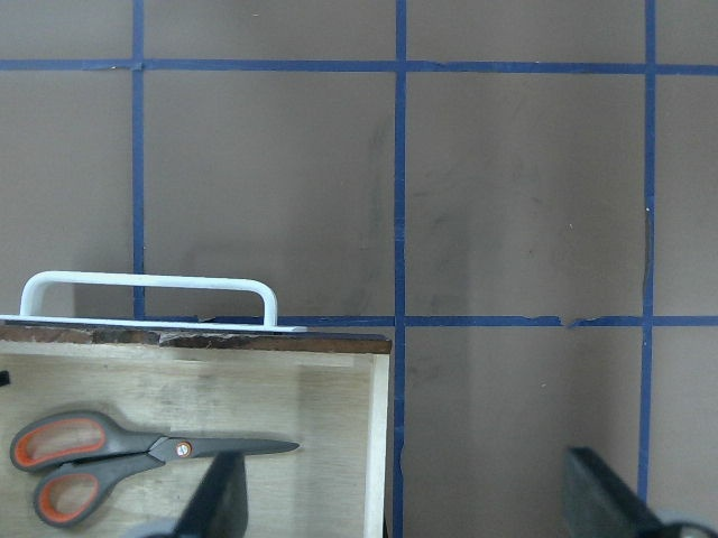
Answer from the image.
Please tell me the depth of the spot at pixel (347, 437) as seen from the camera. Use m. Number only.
0.376
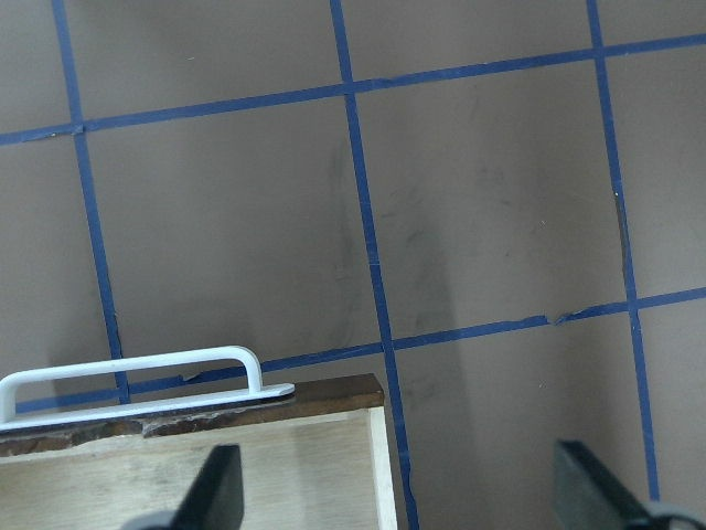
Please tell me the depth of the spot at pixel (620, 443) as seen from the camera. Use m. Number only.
0.493
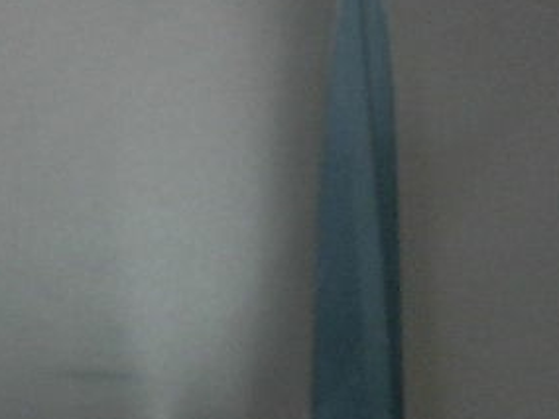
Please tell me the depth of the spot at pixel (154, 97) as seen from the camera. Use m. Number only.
0.144
